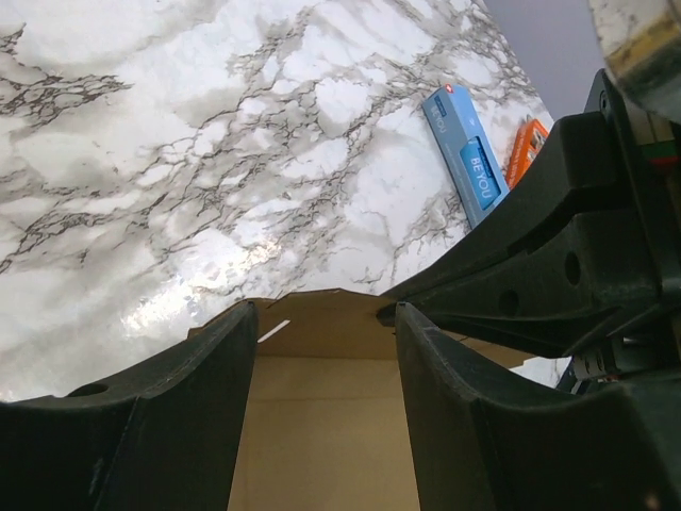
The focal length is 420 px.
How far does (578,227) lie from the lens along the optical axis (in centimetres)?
9.3

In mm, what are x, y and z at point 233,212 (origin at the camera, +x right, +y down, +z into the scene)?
(-70, -31, 267)

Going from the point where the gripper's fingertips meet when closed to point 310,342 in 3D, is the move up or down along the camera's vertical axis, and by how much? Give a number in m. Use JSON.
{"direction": "down", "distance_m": 0.026}

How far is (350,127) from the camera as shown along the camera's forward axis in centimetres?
35.5

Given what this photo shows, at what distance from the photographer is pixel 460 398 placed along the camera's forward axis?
6.8 cm

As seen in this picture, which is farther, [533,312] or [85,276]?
[85,276]

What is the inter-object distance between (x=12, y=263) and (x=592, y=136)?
23.8cm

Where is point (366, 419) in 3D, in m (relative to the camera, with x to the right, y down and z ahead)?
(0.015, 0.104, 0.272)

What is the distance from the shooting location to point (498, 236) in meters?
0.13

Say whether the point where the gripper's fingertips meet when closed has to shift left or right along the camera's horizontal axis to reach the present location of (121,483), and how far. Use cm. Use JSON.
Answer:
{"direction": "left", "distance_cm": 2.7}

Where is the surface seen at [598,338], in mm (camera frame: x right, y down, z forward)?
(79, 24, 128)

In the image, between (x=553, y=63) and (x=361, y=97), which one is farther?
(x=553, y=63)

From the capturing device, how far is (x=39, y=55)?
231 millimetres

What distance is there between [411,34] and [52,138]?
38.2 cm

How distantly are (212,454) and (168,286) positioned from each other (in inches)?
5.99

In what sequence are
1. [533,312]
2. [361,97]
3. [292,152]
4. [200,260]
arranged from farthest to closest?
1. [361,97]
2. [292,152]
3. [200,260]
4. [533,312]

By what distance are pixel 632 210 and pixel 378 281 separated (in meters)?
0.23

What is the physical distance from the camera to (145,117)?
0.25 meters

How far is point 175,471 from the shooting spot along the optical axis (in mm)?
76

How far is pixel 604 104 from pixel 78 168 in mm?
241

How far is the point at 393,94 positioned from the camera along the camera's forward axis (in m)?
0.41

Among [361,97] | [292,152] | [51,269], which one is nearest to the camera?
[51,269]

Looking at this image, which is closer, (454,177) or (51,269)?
(51,269)

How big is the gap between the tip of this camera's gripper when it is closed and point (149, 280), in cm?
12.5

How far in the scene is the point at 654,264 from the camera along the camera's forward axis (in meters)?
0.09

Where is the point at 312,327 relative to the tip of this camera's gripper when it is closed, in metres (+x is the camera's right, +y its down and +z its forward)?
(-0.009, 0.014, 0.058)
